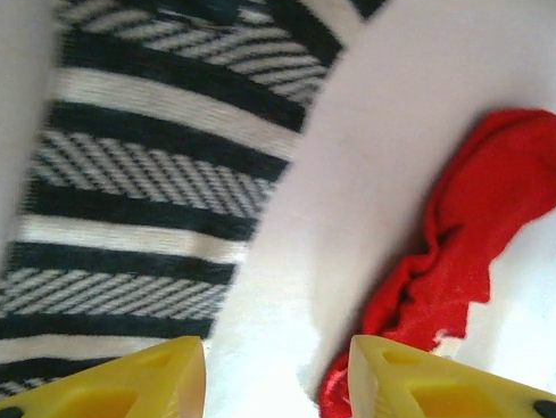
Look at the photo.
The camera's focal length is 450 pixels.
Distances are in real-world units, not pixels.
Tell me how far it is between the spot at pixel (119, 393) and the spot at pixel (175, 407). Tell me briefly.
I'd say 0.009 m.

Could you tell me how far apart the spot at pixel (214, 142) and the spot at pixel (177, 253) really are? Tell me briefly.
Just about 0.042 m.

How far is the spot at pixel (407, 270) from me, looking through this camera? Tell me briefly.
Roughly 0.223 m from the viewpoint.

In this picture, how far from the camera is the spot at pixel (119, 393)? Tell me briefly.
Estimated at 0.072 m.

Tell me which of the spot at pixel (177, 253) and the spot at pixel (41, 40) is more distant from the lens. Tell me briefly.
Looks like the spot at pixel (177, 253).

